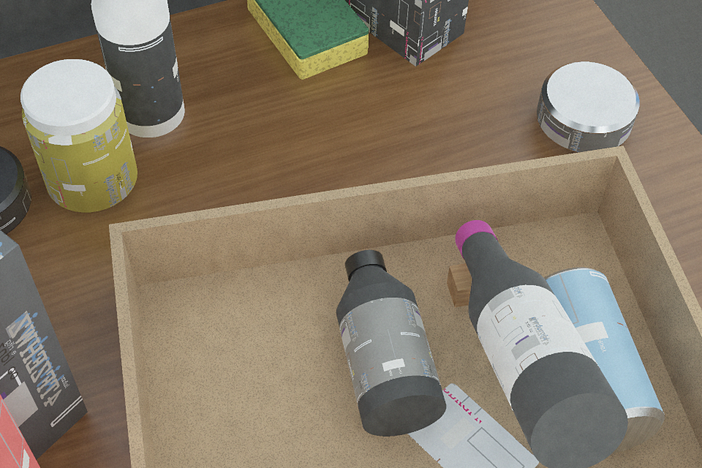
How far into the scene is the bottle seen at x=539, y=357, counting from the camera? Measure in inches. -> roughly 25.0 in
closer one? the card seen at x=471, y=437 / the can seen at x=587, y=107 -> the card
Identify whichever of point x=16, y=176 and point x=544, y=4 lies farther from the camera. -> point x=544, y=4
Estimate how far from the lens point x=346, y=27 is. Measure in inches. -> roughly 37.5 in
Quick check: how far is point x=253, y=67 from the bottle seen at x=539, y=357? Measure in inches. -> roughly 17.8 in
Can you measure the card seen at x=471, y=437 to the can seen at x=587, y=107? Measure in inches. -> roughly 12.5 in
